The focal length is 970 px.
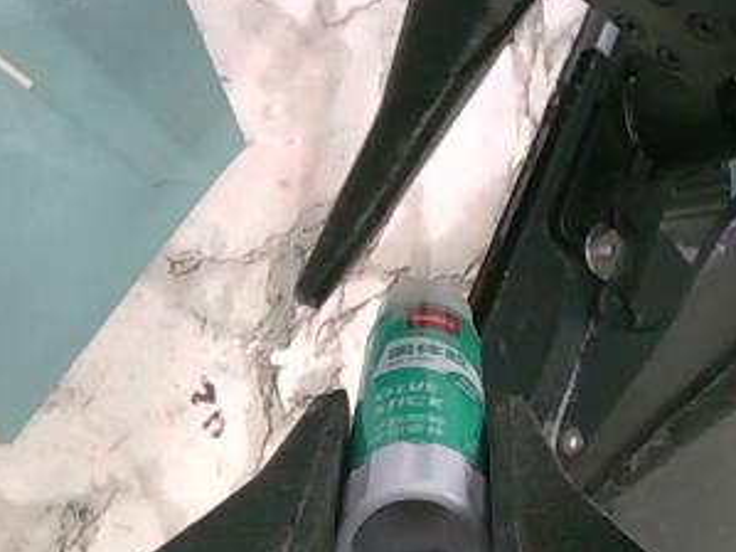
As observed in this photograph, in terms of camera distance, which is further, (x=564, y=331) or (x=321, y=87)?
(x=564, y=331)

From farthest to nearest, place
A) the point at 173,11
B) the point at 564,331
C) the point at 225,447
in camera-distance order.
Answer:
the point at 564,331 > the point at 225,447 > the point at 173,11

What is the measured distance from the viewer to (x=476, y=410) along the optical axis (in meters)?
0.131

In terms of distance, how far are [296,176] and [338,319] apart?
0.191 feet

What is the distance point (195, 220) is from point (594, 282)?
221mm

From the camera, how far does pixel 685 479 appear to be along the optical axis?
0.528 meters

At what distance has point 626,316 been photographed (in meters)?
0.497

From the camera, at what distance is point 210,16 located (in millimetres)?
361

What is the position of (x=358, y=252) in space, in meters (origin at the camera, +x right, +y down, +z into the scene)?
(-0.001, -0.004, 0.161)

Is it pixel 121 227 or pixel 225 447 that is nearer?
pixel 121 227

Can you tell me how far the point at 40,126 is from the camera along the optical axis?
315 mm

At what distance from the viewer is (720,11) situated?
0.159 metres

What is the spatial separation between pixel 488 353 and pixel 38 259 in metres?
0.205

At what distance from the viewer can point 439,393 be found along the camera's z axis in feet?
0.423

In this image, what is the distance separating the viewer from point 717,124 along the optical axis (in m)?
0.463

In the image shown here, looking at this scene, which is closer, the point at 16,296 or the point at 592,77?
the point at 16,296

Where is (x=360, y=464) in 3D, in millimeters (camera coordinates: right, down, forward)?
(-1, 22, 115)

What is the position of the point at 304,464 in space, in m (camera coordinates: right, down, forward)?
(-0.007, 0.021, 0.110)

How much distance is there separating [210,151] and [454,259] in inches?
5.09

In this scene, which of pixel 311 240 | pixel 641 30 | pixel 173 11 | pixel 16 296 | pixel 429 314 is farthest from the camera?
pixel 311 240

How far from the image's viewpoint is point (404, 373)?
0.442 feet

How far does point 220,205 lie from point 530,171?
172mm

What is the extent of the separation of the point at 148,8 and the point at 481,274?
189mm
